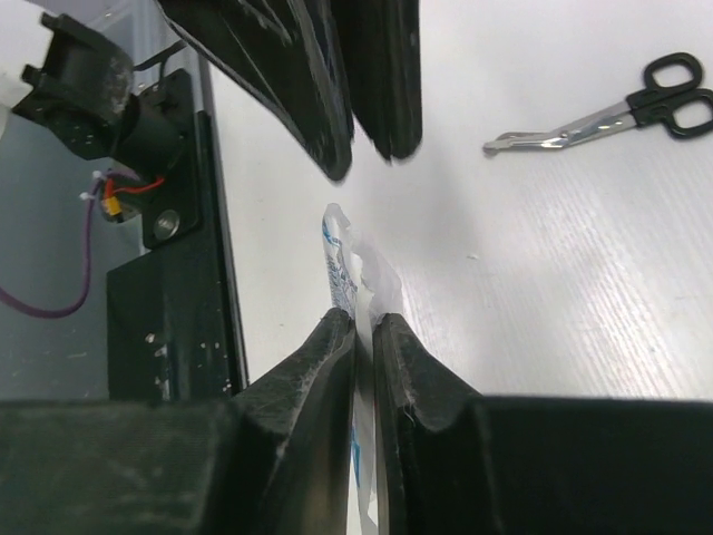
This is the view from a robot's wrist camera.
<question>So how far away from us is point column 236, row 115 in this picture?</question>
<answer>Roughly 0.476m from the viewpoint.</answer>
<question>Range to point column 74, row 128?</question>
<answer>0.394m.</answer>
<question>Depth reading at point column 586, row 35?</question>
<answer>Roughly 0.340m.</answer>
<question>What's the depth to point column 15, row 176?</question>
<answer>Depth: 0.629m.</answer>
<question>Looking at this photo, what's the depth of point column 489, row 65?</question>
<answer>Looks like 0.368m.</answer>
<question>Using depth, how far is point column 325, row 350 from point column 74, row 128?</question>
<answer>Just about 0.384m.</answer>
